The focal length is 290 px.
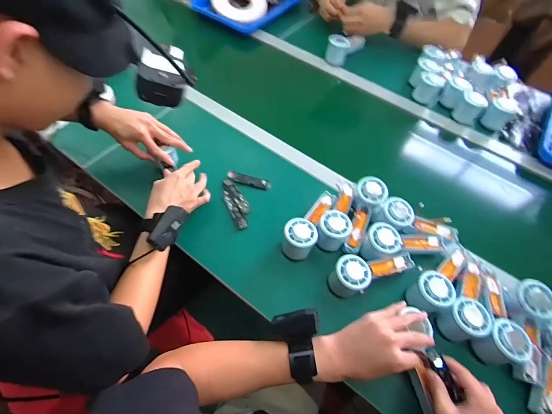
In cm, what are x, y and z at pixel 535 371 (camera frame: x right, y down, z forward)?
(39.3, 24.9, 44.1)

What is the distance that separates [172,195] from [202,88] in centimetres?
107.2

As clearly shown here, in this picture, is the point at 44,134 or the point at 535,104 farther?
the point at 535,104

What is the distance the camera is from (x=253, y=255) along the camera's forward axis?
604 mm

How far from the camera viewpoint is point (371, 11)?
0.866m

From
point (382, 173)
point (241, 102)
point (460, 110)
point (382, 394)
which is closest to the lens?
point (382, 394)

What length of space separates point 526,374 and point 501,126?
61.2 cm

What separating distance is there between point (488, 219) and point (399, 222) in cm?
69.3

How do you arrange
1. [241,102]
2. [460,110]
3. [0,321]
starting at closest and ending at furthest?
1. [0,321]
2. [460,110]
3. [241,102]

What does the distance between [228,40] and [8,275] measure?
109.0 centimetres

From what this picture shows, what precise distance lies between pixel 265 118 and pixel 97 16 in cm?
99.3

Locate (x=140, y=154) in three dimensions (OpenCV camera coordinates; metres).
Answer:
(-0.266, -0.103, 0.570)

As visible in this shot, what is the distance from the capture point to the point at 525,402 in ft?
1.434

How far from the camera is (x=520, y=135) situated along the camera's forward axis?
2.541 feet

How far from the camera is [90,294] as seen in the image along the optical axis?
12.18 inches

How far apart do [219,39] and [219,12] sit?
0.624 feet

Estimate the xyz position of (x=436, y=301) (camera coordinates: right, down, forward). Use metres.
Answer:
(0.253, 0.149, 0.459)

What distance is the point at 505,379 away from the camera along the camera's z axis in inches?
17.99

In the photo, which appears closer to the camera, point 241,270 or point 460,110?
point 241,270

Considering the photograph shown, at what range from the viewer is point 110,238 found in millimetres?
510

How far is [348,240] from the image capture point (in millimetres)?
544

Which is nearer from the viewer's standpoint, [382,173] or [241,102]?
[382,173]

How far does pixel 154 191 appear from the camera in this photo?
515 millimetres
